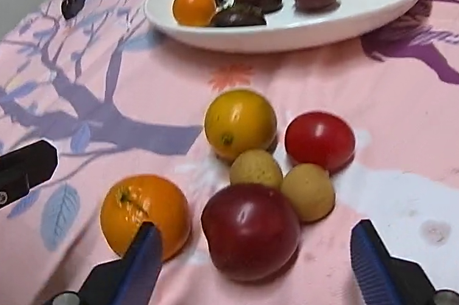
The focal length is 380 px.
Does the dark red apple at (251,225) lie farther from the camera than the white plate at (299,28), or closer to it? closer
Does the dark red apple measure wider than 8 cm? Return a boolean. false
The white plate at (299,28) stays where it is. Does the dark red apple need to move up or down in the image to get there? up
